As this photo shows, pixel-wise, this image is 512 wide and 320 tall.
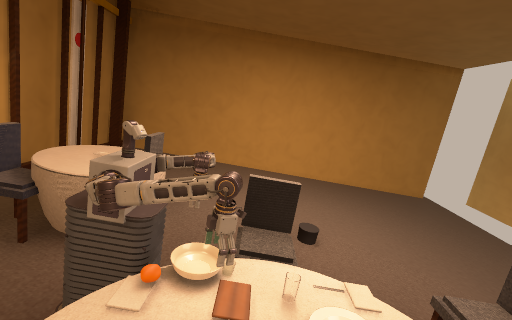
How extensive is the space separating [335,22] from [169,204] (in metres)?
4.10

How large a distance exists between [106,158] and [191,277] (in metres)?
0.70

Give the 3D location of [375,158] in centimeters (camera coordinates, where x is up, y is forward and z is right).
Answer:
(3.7, 658.0, 297.5)

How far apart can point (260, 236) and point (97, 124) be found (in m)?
4.86

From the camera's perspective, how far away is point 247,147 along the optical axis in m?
6.59

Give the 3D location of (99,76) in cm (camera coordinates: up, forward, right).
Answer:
(165.6, 524.2, -310.4)

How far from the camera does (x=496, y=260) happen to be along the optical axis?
12.634ft

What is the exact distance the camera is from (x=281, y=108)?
637.9 cm

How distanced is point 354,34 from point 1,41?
5469 mm

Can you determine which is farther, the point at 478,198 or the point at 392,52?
the point at 478,198

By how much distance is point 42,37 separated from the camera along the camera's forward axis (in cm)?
392.0

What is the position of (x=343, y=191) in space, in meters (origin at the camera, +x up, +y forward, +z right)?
(-0.723, 6.069, 2.009)

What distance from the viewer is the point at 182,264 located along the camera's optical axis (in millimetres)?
1305

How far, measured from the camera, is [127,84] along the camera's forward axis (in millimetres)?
6339

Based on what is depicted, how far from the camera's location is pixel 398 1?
3453 mm

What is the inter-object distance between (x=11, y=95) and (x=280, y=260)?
4137 millimetres

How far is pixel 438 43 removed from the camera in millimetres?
4738

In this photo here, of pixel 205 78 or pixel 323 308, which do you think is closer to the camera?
pixel 323 308

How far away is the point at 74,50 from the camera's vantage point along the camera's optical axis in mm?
3498

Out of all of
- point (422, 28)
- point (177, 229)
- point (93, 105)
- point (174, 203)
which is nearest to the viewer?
point (177, 229)

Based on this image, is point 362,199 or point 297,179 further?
point 297,179

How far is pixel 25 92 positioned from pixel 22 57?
18.79 inches

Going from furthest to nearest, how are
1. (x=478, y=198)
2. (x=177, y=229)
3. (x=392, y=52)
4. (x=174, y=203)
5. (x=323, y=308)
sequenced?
(x=478, y=198), (x=392, y=52), (x=174, y=203), (x=177, y=229), (x=323, y=308)
